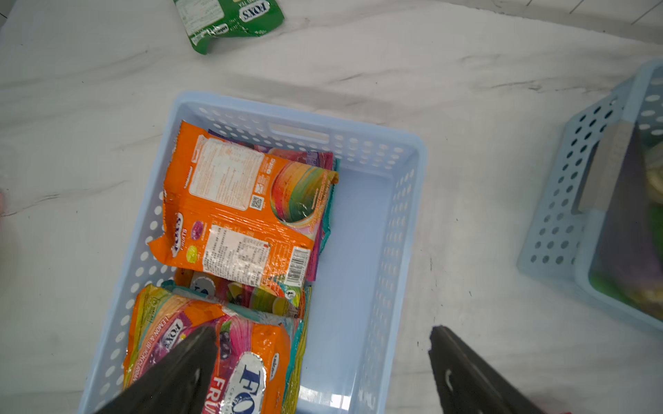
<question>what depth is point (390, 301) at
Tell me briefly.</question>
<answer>21.0 cm, roughly.</answer>
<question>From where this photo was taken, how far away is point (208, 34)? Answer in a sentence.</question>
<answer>The camera is 32.1 cm from point (208, 34).</answer>
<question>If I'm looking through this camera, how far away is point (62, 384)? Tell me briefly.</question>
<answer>Around 28.4 cm.</answer>
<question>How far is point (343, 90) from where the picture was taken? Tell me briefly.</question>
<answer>Looks like 31.1 cm.</answer>
